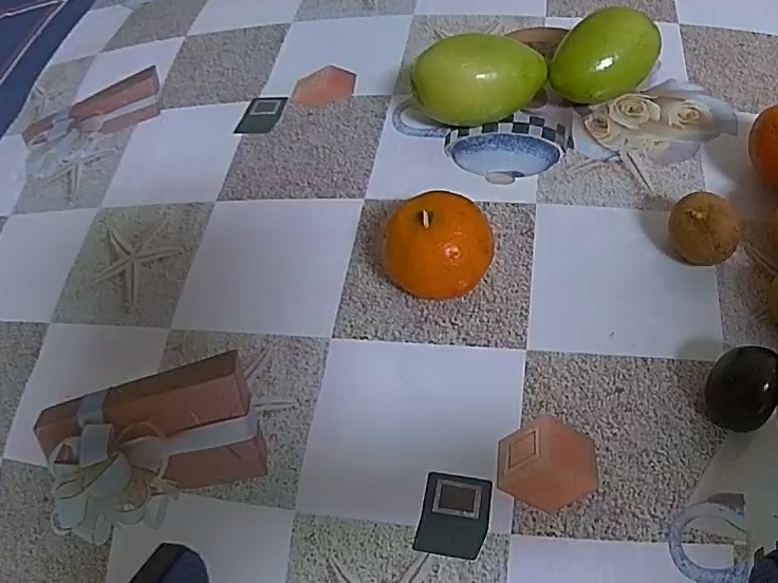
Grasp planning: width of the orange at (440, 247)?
3.5 cm
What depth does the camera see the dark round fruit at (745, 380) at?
17.7 cm
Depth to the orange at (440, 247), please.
19.7 cm
